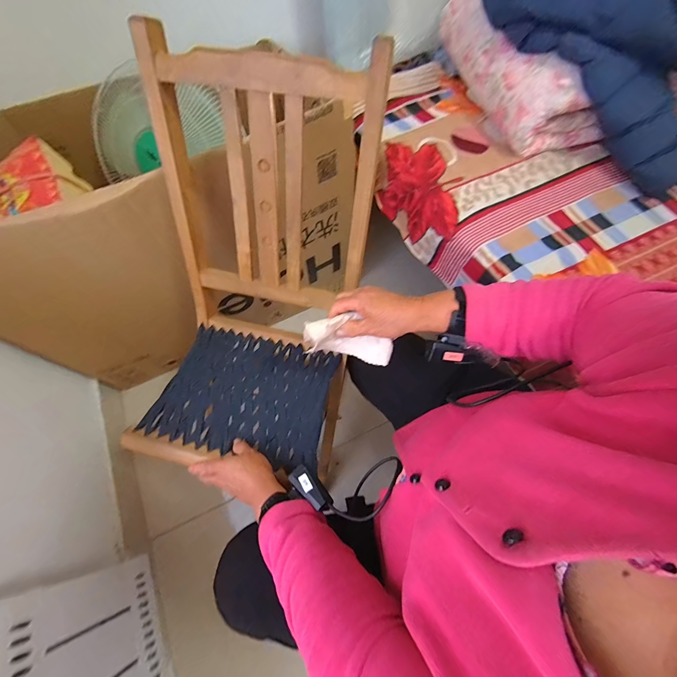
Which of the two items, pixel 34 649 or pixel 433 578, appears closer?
pixel 433 578

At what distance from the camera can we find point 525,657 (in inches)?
6.69

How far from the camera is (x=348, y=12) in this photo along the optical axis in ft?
2.730

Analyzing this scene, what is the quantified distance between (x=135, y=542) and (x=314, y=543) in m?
0.723

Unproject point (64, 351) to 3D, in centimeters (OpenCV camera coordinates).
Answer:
(-67.0, 3.1, 77.3)

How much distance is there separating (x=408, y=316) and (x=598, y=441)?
23.4 centimetres

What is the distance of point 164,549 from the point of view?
87.5 centimetres

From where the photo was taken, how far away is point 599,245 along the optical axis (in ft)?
2.268

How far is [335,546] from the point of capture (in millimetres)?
390

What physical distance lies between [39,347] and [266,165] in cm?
69.5

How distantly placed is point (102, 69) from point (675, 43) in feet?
5.312

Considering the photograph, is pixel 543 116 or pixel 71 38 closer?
pixel 543 116

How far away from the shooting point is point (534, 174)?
785 mm

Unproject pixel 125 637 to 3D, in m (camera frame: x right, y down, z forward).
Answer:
(-0.386, 0.541, 0.573)

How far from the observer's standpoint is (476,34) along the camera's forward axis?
31.30 inches

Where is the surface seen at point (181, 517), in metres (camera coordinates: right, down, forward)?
(-0.467, 0.530, 0.940)

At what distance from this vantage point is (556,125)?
77.9 cm

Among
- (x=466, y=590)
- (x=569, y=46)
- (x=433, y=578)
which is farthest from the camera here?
(x=569, y=46)

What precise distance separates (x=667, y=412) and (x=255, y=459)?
47.3 centimetres

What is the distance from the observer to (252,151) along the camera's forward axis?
1.491ft

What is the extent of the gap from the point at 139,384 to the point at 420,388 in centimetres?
89.5

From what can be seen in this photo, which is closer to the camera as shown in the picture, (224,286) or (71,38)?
(224,286)

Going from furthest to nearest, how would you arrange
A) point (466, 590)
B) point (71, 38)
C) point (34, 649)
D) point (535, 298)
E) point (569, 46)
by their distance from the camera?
point (71, 38) > point (569, 46) > point (34, 649) > point (535, 298) > point (466, 590)
